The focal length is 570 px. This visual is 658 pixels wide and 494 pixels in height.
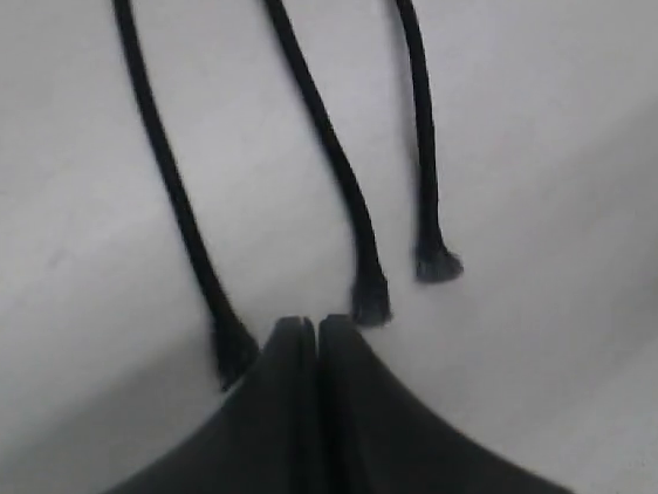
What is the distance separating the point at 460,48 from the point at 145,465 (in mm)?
215

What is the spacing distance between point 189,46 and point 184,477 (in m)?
0.20

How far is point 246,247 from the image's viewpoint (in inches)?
9.05

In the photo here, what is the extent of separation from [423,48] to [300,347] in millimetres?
184

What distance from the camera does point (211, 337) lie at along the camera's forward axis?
22.6cm

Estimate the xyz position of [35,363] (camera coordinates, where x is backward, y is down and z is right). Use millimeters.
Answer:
(-211, 43, -107)

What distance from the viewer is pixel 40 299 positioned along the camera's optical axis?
0.695ft

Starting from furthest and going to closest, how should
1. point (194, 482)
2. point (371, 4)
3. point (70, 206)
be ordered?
point (371, 4) > point (70, 206) > point (194, 482)

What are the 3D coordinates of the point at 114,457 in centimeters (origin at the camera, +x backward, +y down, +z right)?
(-21.8, 7.9, -8.0)

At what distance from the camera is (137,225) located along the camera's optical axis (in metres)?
0.22

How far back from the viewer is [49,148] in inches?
8.40

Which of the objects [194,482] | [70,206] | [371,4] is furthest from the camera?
[371,4]

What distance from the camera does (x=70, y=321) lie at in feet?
0.70

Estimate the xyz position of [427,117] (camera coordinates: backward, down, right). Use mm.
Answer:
(-246, -55, 42)

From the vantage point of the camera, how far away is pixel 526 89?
0.26 meters

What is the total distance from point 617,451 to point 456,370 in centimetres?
8.7

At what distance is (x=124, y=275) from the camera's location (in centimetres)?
21.9

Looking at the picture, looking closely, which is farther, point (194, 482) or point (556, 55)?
point (556, 55)

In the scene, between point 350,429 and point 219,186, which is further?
point 219,186

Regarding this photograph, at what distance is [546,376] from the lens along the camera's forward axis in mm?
261

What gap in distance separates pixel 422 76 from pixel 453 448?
202 mm

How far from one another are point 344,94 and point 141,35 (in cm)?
8.4

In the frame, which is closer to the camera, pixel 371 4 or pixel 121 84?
pixel 121 84
